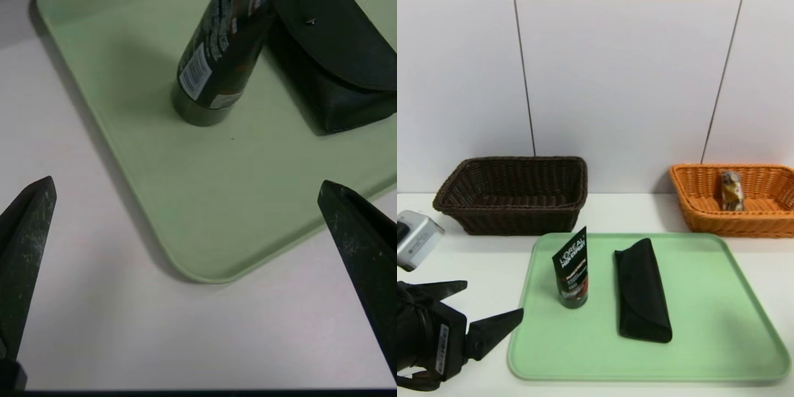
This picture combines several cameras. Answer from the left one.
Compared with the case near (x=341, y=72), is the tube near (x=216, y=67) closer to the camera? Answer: Yes.
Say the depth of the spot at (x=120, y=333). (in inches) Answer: 8.2 in.
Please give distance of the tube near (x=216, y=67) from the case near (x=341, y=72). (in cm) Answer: 12.0 cm.
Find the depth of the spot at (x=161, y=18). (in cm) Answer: 28.7 cm.
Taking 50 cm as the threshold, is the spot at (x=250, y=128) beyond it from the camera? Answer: No.
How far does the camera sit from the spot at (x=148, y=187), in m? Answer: 0.240 m.
